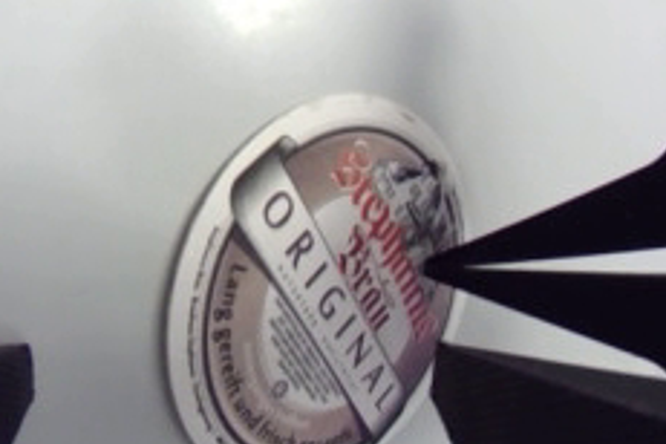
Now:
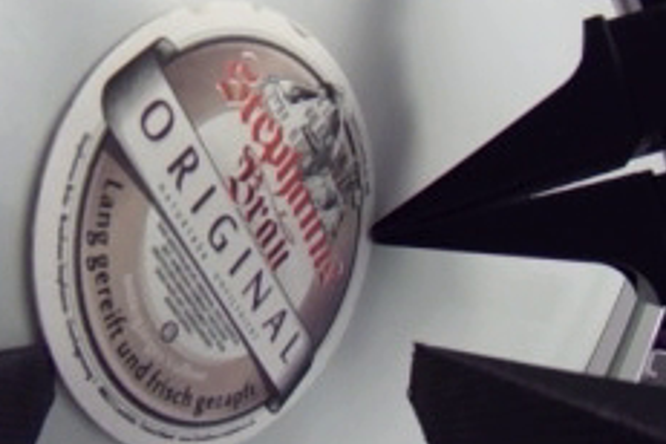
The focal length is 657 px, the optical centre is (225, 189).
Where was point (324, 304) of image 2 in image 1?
[418, 357]
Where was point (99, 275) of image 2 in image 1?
[223, 345]
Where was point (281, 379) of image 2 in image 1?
[374, 424]
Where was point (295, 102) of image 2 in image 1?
[401, 181]
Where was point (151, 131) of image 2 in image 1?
[272, 219]
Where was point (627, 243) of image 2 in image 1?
moved
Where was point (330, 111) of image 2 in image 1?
[432, 186]
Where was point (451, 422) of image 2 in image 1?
on the gripper
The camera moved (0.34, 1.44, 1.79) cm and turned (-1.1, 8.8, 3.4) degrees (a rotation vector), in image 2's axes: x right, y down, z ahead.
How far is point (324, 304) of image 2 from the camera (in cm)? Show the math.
Same point in image 1: (418, 357)
Lens distortion: too large to triangulate
Depth by eye: about 16.7 cm
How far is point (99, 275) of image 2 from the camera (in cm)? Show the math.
Same point in image 1: (223, 345)
Lens distortion: small
Without the rotation = (223, 345) rotated by (1.1, -8.8, -3.4) degrees = (131, 336)
Shift in y = 336 - 275 = 61 px
Pixels from centre = 336 - 189 = 147 px
Depth = (focal length * move down - pixels from centre * move ahead) / shift = (657 * 1.44 - 147 * 1.79) / 61 = (946.08 - 263.13) / 61 = 682.95 / 61 = 11.2 cm
